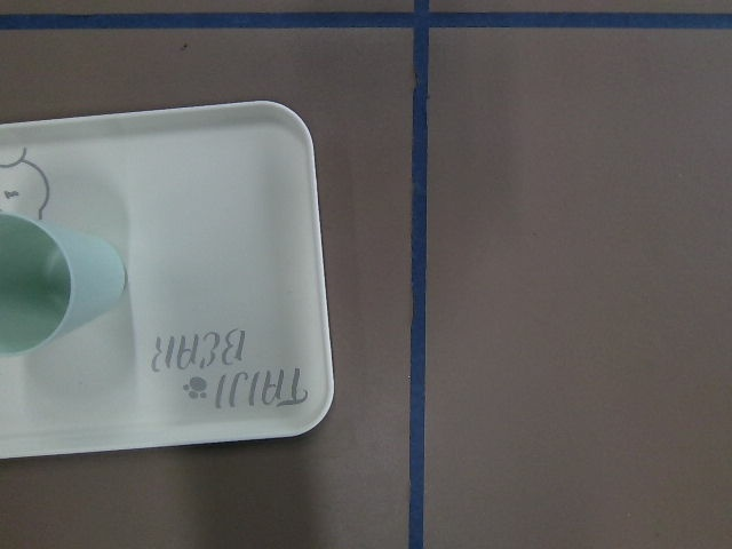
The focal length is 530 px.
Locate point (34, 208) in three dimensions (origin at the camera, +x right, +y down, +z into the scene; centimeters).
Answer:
(-22.6, -4.3, 35.8)

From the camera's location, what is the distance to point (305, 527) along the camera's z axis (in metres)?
0.366

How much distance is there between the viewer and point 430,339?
362 mm

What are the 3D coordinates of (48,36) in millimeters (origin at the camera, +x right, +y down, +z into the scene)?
(-214, -159, 354)

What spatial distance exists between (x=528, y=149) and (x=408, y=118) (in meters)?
0.084

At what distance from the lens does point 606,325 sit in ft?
1.187

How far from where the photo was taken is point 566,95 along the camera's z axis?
355mm

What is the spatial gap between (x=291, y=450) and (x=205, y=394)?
0.231 ft

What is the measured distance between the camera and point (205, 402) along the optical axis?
1.189 feet

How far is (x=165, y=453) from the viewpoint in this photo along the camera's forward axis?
1.194ft

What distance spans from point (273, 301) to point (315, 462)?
115 millimetres

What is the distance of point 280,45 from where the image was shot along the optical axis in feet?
1.161

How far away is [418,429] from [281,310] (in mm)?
124

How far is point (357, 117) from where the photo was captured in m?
0.356

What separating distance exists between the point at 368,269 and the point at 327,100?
11.7cm

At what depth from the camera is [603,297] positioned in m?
0.361

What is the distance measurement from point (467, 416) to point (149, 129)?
0.952 ft

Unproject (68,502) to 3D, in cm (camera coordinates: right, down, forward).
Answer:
(-20.8, 16.0, 36.5)
